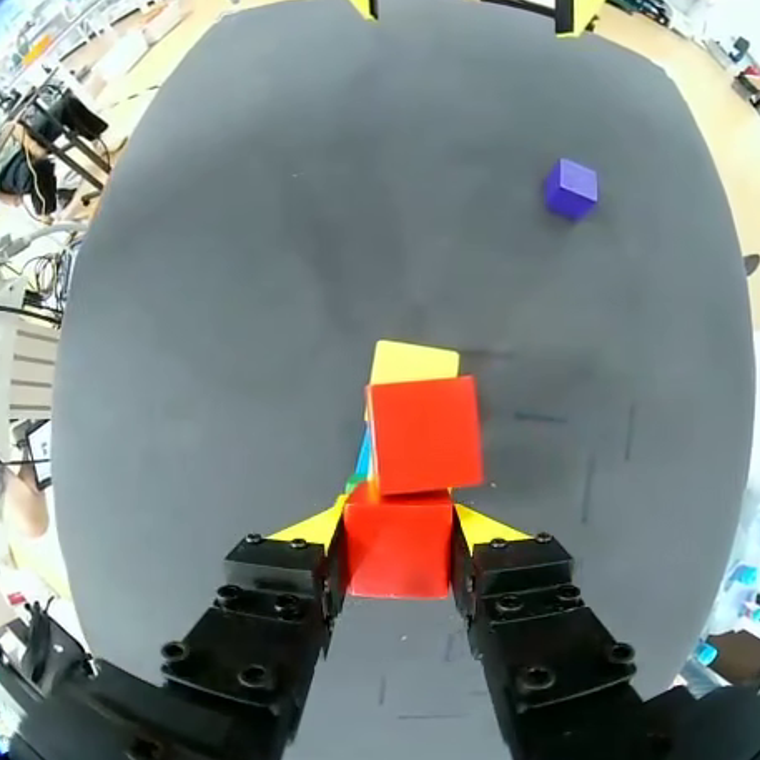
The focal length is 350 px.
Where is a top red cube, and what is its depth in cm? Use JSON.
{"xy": [424, 419], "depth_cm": 9.4}
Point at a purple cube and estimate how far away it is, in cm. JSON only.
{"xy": [572, 182], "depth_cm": 19.6}
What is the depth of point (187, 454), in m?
0.204
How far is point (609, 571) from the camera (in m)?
0.209
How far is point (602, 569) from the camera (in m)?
0.209
